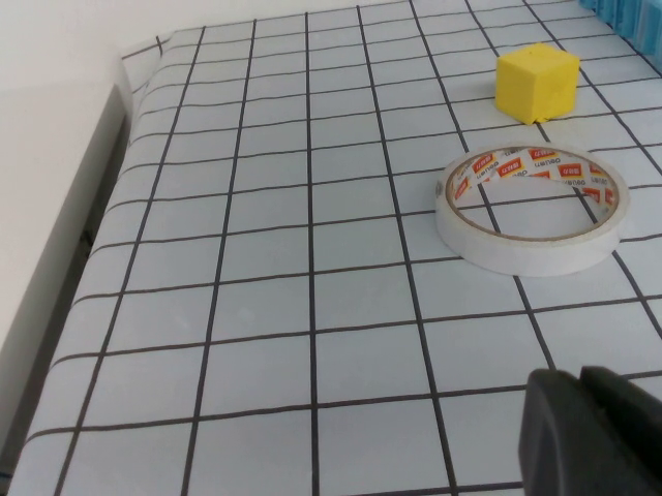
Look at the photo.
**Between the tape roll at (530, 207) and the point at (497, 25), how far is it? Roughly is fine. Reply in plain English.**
Best guess: 281 mm.

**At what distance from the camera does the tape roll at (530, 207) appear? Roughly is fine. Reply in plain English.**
Its depth is about 356 mm.

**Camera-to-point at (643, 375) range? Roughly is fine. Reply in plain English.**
262 mm, roughly.

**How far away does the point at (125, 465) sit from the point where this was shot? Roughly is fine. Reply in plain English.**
Approximately 256 mm.

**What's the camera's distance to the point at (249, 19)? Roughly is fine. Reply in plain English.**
Roughly 653 mm.

